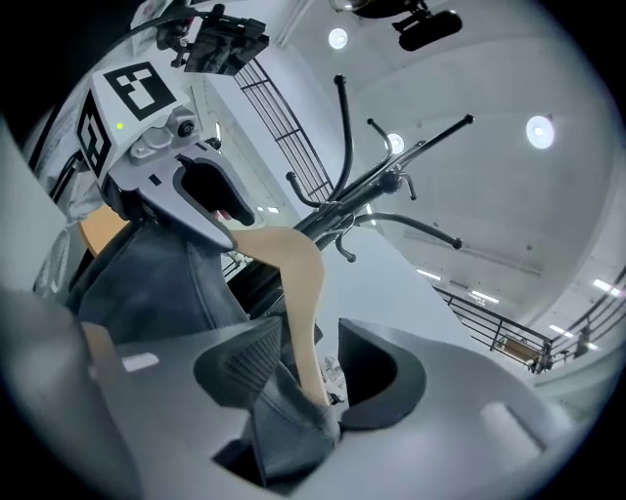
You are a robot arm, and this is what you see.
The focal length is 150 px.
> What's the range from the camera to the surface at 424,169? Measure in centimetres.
326.3 centimetres.
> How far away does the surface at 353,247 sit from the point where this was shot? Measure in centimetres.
327.5 centimetres.
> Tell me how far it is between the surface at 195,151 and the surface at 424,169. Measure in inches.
195.9 inches.
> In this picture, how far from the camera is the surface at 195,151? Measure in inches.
4.4 inches.
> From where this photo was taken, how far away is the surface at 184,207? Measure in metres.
0.098 metres.
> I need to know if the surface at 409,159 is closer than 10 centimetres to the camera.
No.
